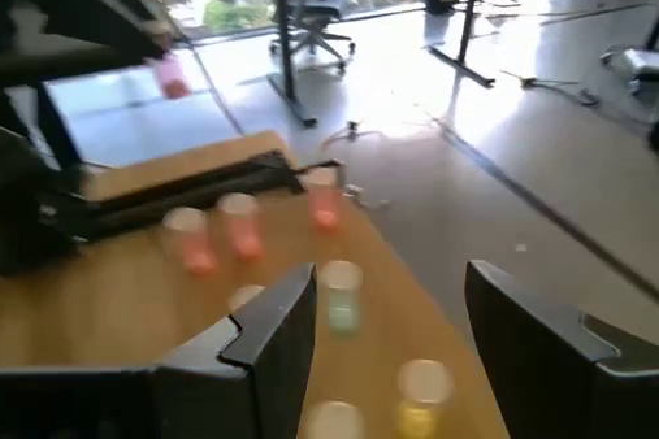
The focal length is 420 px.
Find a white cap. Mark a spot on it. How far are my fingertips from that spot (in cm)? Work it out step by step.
Where the fingertips would meet: pixel (398, 276), depth ≈ 10.9 cm
White cap: pixel (425, 385), depth ≈ 23.9 cm
Ahead = object depth - fingertip depth = 23.9 - 10.9 = 13.0 cm
Right of the fingertips ≈ 2.8 cm
Down from the fingertips ≈ 8.4 cm
Total distance = √(ahead² + right² + down²) = √(13.0² + 2.8² + 8.4²) = 15.7 cm
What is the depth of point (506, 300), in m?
0.084
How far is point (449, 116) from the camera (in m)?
2.634
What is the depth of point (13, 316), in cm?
50.6
